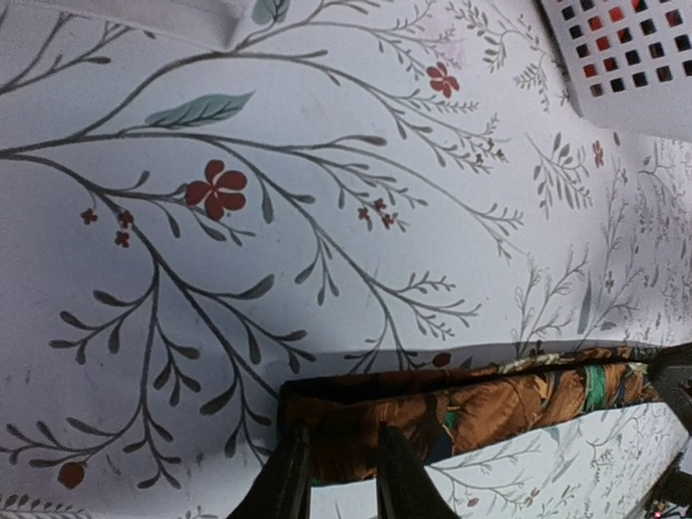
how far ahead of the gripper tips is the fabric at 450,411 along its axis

0.5 in

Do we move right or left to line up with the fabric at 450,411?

right

